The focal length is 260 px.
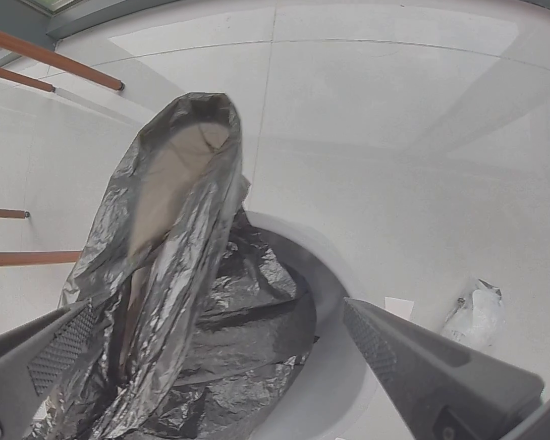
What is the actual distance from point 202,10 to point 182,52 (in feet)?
0.338

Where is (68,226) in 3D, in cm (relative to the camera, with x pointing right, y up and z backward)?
(-51.7, -3.3, -54.4)

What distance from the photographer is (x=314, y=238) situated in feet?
1.330

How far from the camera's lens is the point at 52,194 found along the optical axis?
56.0 centimetres

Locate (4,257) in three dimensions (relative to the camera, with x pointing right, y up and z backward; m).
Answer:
(-0.465, -0.088, -0.314)

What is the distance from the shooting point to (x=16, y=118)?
0.621m

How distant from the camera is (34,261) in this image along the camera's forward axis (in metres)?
0.369

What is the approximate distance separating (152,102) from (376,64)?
1.390ft

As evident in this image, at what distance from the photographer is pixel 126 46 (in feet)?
1.543

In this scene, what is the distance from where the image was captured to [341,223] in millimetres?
394

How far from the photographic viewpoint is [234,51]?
0.410m

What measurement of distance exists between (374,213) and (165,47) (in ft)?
1.678

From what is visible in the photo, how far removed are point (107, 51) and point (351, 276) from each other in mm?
732

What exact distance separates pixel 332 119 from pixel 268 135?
0.338 ft

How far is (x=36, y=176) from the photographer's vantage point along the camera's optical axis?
22.88 inches

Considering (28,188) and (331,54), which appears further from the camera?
(28,188)

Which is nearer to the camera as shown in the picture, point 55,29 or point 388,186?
point 388,186

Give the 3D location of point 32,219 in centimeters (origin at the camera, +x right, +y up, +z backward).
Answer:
(-73.0, -2.6, -59.5)

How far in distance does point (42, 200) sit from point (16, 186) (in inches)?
8.43

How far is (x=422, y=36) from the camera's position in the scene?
337 mm

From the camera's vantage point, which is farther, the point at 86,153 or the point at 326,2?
the point at 86,153
